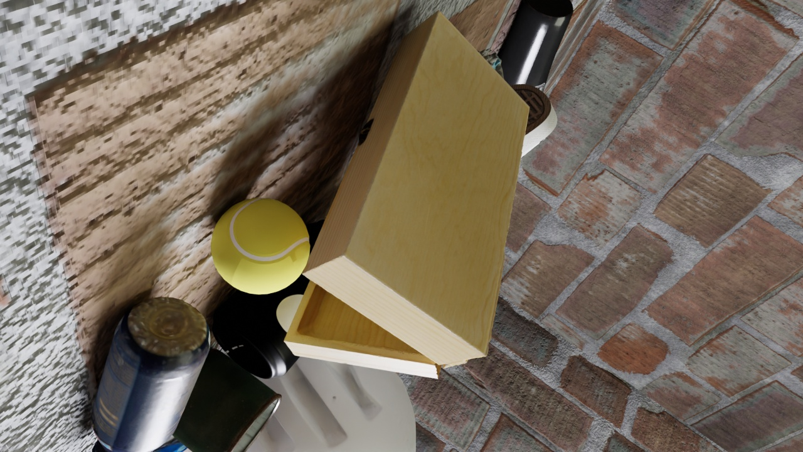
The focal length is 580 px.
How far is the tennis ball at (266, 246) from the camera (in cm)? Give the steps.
Edges: (210, 246), (310, 246)
True size ≈ 6.8 cm
Size in pixels = 310 - 210 = 100 px
Depth = focal length × true size / size in pixels = 580 × 6.8 / 100 = 39.4 cm
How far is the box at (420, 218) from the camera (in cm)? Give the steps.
Edges: (441, 13), (343, 362)
True size ≈ 28.9 cm
Size in pixels = √((441 - 343)² + (362 - 13)²) = 362 px
Depth = focal length × true size / size in pixels = 580 × 28.9 / 362 = 46.3 cm
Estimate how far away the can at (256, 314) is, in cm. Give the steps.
Edges: (308, 223), (278, 376)
True size ≈ 14.2 cm
Size in pixels = √((308 - 278)² + (376 - 223)²) = 156 px
Depth = focal length × true size / size in pixels = 580 × 14.2 / 156 = 52.8 cm
